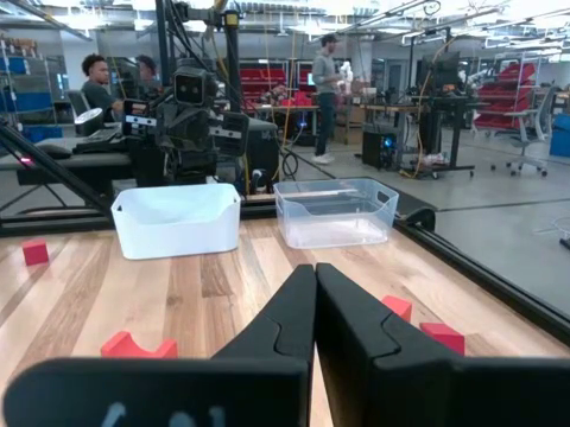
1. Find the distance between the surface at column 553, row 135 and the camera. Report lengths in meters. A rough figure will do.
5.46 m
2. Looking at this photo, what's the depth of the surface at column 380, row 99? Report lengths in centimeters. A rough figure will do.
504 cm
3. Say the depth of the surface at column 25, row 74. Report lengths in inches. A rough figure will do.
174 in
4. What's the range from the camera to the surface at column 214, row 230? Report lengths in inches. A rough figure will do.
24 in
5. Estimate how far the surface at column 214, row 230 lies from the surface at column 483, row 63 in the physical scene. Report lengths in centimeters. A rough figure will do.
549 cm
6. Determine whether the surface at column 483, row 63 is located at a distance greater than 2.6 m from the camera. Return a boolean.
True
